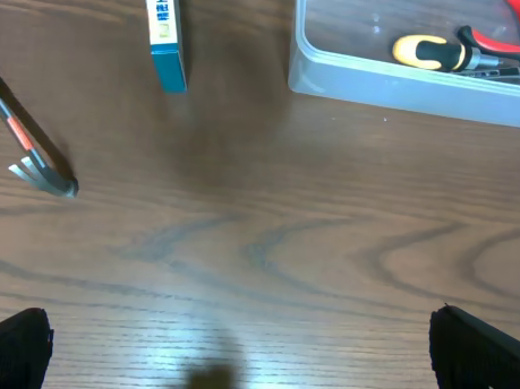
To land the fingertips on the screwdriver, translate the gripper 6.5 inches to the right, 1.6 inches up and 11.6 inches forward.
